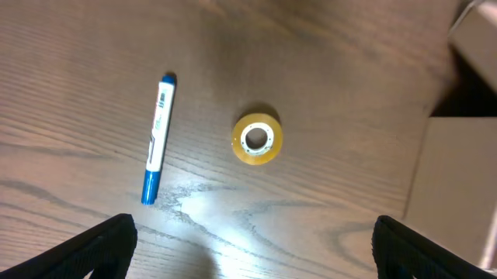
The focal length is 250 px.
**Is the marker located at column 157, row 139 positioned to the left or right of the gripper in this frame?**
Left

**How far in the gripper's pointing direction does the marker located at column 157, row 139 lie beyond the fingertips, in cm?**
Around 16.3cm

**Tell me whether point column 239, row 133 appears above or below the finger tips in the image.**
Above

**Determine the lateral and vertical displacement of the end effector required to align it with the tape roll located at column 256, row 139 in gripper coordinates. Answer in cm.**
Right 0.7cm, down 5.3cm

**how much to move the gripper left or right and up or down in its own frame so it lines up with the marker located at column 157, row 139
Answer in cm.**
Left 9.6cm, down 4.3cm

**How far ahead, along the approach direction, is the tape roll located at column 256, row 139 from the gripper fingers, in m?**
Around 0.186m

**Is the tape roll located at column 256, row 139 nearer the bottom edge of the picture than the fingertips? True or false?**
False

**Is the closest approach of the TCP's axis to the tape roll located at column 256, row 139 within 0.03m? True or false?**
False

